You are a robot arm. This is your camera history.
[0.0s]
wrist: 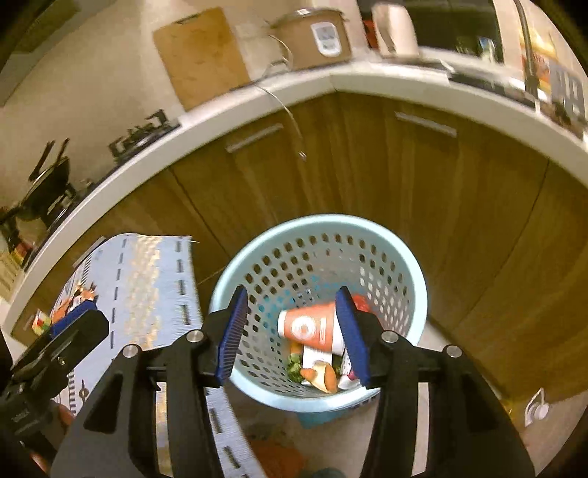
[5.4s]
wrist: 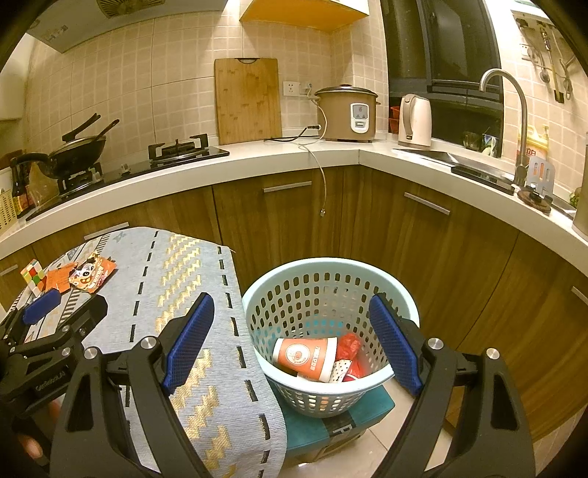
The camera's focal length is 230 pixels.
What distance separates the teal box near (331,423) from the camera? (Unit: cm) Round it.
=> Close to 34 centimeters.
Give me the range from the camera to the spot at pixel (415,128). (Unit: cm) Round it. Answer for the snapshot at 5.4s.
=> Approximately 77 centimeters.
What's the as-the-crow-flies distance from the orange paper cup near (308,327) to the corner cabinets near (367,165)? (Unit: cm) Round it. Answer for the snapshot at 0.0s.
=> Approximately 46 centimeters.
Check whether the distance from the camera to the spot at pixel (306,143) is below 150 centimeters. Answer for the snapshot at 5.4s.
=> yes
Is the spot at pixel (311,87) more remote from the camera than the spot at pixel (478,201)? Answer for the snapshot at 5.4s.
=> yes
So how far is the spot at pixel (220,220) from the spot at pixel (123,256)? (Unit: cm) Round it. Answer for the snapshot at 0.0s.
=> ~28 centimeters
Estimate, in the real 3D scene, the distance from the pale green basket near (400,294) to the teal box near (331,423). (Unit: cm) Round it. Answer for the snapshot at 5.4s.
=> About 30 centimeters apart.
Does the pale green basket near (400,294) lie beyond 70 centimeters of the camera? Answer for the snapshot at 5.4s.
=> no
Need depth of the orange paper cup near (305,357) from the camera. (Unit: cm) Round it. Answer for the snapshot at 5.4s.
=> The depth is 38 centimeters.
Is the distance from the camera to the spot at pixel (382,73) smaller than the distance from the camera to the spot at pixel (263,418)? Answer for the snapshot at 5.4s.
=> no
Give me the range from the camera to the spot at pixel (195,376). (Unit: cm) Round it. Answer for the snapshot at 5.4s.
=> That's 16 centimeters.
